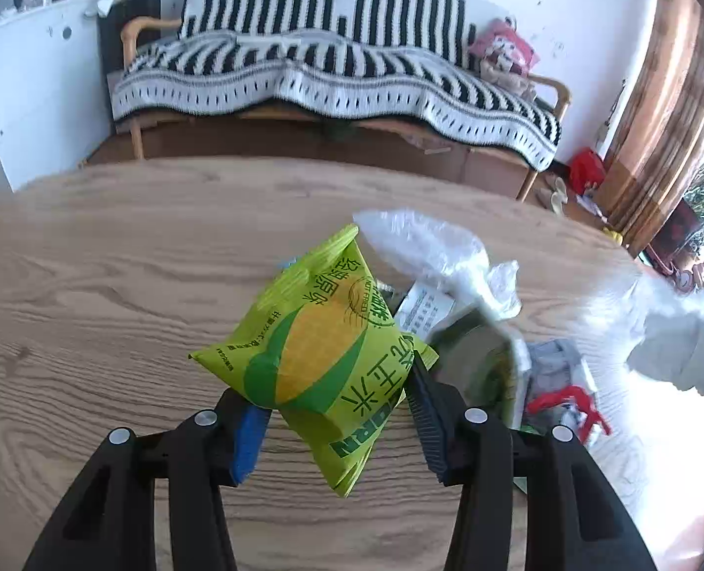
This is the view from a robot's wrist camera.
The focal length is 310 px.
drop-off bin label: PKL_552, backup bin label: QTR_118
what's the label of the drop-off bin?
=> PKL_552
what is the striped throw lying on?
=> the bench at the back
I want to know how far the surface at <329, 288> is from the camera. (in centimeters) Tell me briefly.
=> The depth is 11 centimetres.
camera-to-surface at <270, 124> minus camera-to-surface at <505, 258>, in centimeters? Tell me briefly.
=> About 106 centimetres further away.
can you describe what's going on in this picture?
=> a black two-fingered gripper is holding a crinkly snack packet above a table with a wood-grain top. a few other items sit behind it, including some clear-white plastic. further back there's a bench with a patterned throw over it and a curtain on the right.
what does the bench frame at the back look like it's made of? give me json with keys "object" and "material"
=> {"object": "bench frame", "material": "wood"}
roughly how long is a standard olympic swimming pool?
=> 50 metres
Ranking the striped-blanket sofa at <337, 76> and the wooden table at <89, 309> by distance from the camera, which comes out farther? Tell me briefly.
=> The striped-blanket sofa is further away.
